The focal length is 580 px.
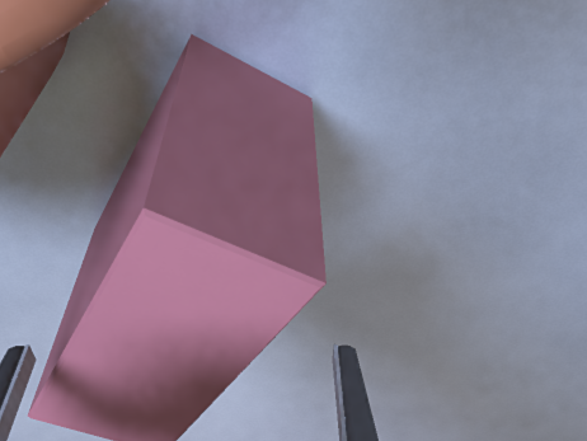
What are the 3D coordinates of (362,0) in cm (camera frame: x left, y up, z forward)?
(-1.6, 5.1, 13.5)

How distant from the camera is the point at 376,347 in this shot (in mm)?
224

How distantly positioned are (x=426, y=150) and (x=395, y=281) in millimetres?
54

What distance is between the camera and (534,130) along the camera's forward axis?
6.29 inches

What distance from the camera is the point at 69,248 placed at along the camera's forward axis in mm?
187

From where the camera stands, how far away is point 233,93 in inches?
5.12

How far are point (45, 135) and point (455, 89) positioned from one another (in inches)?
4.39

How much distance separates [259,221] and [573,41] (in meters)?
0.095

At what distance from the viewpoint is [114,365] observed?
11.6 centimetres

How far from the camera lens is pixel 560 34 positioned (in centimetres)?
14.2

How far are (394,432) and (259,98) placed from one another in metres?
0.191

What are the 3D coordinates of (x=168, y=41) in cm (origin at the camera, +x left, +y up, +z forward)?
(3.1, 4.4, 14.1)

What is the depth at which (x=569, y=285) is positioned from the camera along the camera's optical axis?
20.2 cm

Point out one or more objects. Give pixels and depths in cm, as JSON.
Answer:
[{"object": "box", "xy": [191, 256], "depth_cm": 9.6}]

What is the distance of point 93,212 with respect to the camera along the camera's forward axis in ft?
0.580
